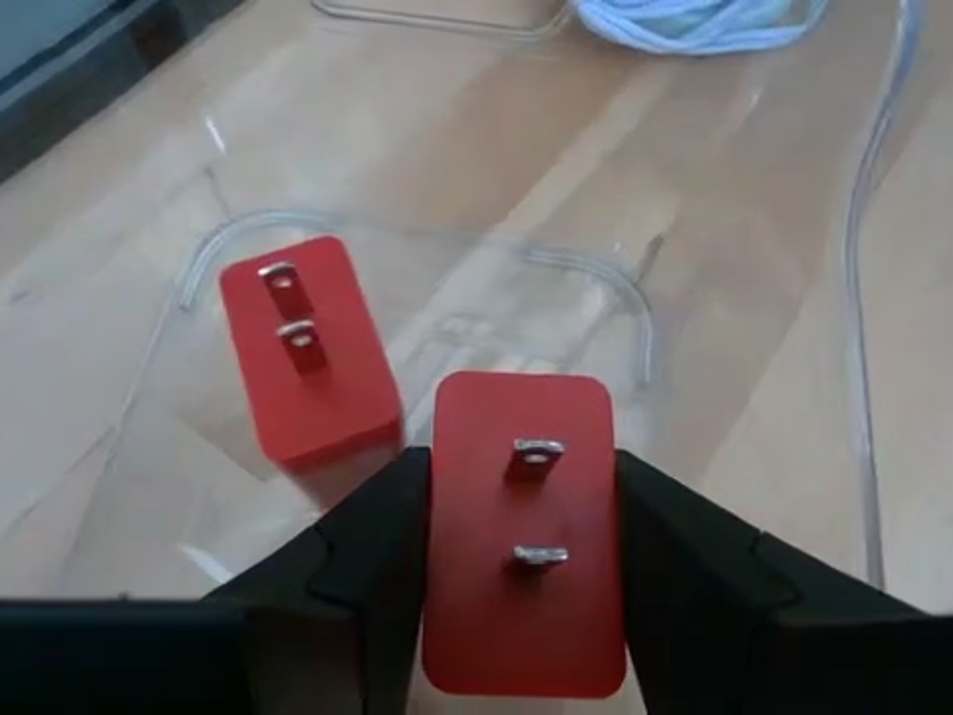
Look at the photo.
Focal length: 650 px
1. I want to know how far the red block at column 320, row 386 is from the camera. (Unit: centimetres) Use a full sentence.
The red block at column 320, row 386 is at a depth of 12.2 cm.
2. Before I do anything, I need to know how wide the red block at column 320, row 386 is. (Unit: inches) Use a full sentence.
For the red block at column 320, row 386, the width is 1.0 in.
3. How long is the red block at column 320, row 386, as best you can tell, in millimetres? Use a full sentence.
The physical length of the red block at column 320, row 386 comes to roughly 46 mm.
